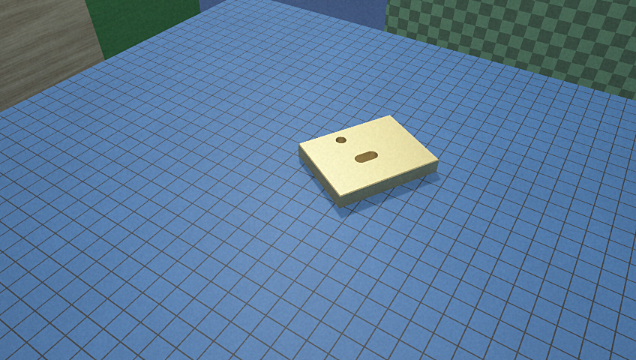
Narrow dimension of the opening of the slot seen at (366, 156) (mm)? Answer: about 7 mm
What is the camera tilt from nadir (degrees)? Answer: about 47°
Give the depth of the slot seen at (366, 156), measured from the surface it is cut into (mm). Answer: about 6 mm
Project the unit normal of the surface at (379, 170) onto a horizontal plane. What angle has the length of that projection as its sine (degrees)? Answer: about 0°
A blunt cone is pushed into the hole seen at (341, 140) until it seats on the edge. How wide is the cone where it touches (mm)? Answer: about 6 mm
